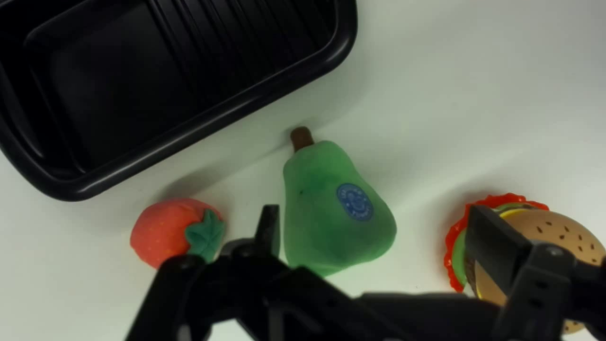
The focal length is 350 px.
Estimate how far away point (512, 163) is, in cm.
23.4
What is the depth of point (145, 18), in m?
0.247
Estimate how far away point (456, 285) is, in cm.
22.9
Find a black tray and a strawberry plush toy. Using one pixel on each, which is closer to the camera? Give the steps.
Black tray: at (133, 74), depth ≈ 24.7 cm
Strawberry plush toy: at (180, 226), depth ≈ 20.1 cm
Depths: 20.1 < 24.7
Answer: strawberry plush toy
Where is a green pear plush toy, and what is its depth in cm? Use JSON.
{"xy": [339, 224], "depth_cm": 16.1}
